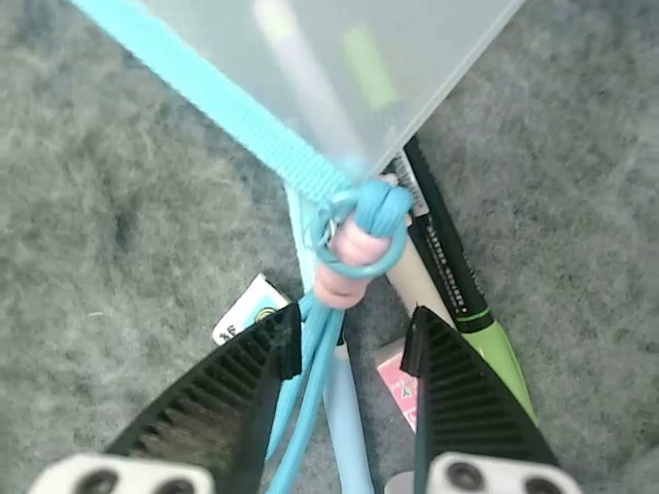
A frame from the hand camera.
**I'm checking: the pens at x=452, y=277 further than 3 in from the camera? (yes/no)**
Yes.

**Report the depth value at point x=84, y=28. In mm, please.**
150 mm.

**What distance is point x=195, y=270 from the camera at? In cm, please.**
15.6 cm.

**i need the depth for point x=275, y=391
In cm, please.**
11.0 cm.

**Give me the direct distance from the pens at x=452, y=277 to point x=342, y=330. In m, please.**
0.040 m.

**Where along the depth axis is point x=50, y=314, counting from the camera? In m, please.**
0.160 m.

